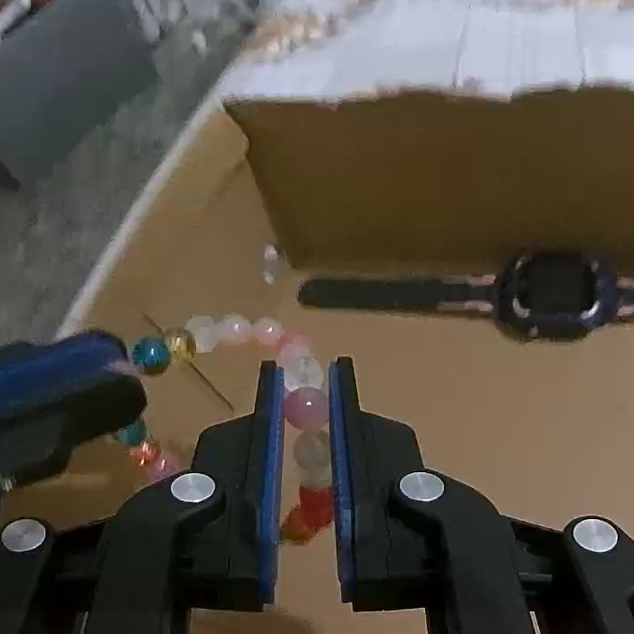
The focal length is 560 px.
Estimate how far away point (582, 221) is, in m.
0.230
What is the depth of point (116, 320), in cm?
21.8
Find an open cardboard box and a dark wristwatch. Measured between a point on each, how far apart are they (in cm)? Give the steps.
Open cardboard box: pixel (552, 184), depth ~ 22.0 cm
Dark wristwatch: pixel (547, 293), depth ~ 24.0 cm
Offset across the image ~ 4.9 cm
Depth offset = 24.0 - 22.0 = 2.0 cm
Distance = sqrt(offset across the image**2 + depth offset**2) = sqrt(4.9**2 + 2.0**2) = 5.3 cm
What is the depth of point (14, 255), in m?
1.384
